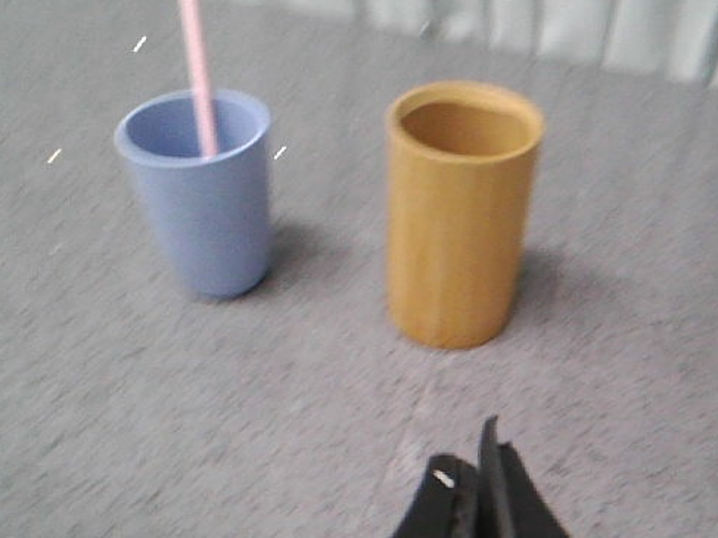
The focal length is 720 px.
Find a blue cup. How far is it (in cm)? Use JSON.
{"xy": [205, 204], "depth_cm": 39.7}
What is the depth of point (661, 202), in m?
0.57
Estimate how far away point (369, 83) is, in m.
0.69
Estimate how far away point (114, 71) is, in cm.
67.8
